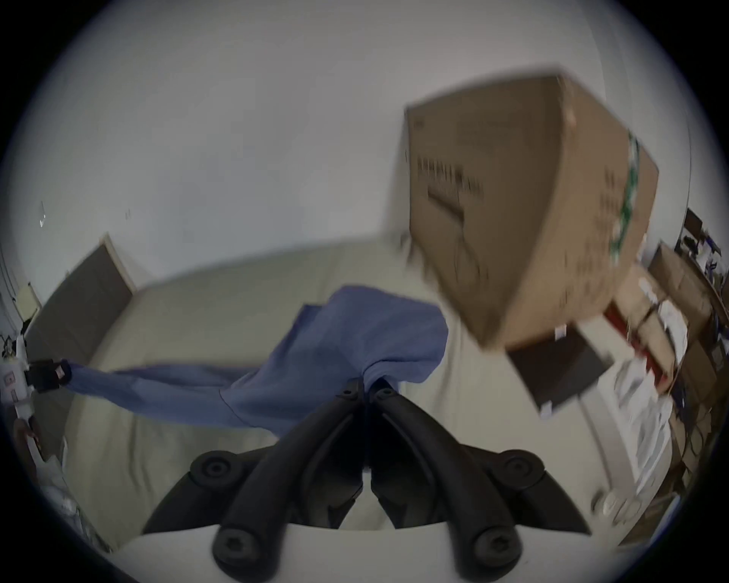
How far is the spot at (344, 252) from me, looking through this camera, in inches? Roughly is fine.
28 in

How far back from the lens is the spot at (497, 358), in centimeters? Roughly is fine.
35 cm

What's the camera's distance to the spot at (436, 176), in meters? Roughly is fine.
0.47 m

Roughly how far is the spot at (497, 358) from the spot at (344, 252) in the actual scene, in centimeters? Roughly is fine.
54 cm

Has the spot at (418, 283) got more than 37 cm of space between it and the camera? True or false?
True

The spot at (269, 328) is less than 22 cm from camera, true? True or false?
False

